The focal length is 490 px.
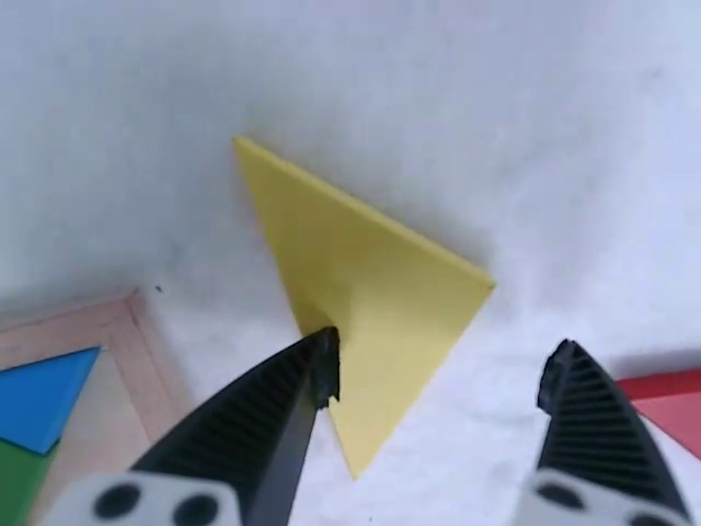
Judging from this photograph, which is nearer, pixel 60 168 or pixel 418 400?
pixel 60 168

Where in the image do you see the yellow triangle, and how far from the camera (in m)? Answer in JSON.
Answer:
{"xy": [362, 285], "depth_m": 0.117}

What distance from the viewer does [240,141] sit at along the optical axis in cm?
10.4

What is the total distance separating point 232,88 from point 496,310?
0.08 m

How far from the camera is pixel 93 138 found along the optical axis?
0.338 feet

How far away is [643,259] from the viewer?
121mm

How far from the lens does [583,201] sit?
115 mm

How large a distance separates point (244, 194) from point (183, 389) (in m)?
0.06

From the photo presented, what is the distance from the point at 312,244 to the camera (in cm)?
11.4

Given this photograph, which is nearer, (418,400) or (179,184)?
(179,184)

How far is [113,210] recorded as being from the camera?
0.11 m

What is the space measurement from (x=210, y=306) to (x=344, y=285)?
0.107 feet

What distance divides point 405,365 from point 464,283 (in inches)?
1.08

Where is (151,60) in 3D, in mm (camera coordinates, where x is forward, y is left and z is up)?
(98, 42, 40)

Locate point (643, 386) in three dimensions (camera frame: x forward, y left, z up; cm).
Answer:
(13.2, -7.5, -3.3)

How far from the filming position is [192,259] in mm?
114

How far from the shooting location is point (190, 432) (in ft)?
0.29
